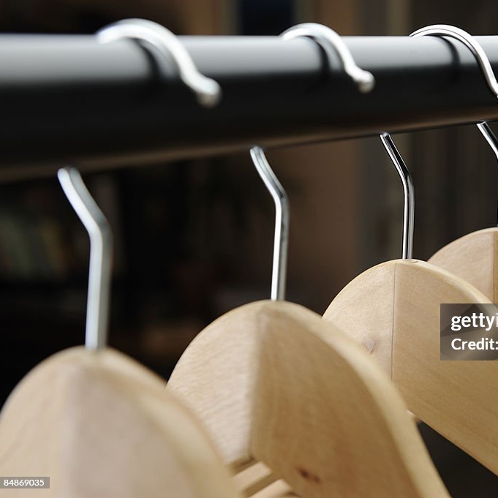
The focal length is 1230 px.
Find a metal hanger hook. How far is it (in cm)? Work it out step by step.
Pixel: (95, 257)
Edge pixels: (77, 170), (104, 346)
Size in pixels = √((104 − 77)² + (346 − 170)²) = 178 px
Physical size ≈ 4.7 cm
Depth = focal length × physical size / size in pixels = 1230 × 4.7 / 178 = 32.5 cm
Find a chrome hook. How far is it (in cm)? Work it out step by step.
Pixel: (266, 168)
Edge pixels: (273, 299), (331, 29)
Size in pixels = √((331 − 273)² + (299 − 29)²) = 276 px
Physical size ≈ 8.6 cm
Depth = focal length × physical size / size in pixels = 1230 × 8.6 / 276 = 38.3 cm
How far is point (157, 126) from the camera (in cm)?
32.2
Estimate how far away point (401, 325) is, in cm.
45.3
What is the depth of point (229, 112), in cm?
33.7
